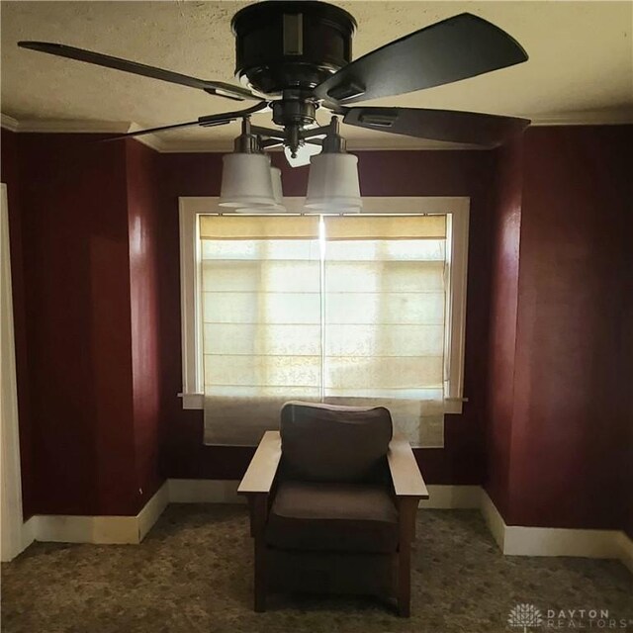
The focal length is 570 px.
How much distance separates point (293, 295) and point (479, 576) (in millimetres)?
1903

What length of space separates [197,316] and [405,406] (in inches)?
57.2

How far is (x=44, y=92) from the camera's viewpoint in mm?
2473

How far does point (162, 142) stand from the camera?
3.56m

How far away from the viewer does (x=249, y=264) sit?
11.9 ft

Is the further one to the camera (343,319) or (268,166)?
(343,319)

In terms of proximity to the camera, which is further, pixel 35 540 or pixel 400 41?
pixel 35 540

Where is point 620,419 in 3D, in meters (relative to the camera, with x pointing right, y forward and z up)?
(1.61, 3.02, -0.55)

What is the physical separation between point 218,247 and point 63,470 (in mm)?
1593

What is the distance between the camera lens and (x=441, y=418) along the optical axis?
12.0ft

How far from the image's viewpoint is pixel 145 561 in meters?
3.12

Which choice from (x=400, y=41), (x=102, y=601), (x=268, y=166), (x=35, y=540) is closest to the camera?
(x=400, y=41)

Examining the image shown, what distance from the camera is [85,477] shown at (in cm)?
327

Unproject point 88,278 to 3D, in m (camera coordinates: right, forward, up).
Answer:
(-1.25, 3.13, 0.21)

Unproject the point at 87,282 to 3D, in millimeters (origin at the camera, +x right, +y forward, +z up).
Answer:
(-1253, 3133, 187)

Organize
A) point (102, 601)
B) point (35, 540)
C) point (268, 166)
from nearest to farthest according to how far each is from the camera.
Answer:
point (268, 166) < point (102, 601) < point (35, 540)

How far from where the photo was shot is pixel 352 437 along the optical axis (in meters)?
3.12

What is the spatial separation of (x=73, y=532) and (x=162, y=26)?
2810 mm

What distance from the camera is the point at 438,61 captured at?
1045 mm

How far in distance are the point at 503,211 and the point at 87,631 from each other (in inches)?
118

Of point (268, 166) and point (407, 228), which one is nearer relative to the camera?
point (268, 166)

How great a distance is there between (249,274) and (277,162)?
2.36 feet

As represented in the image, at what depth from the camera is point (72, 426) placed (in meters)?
3.23
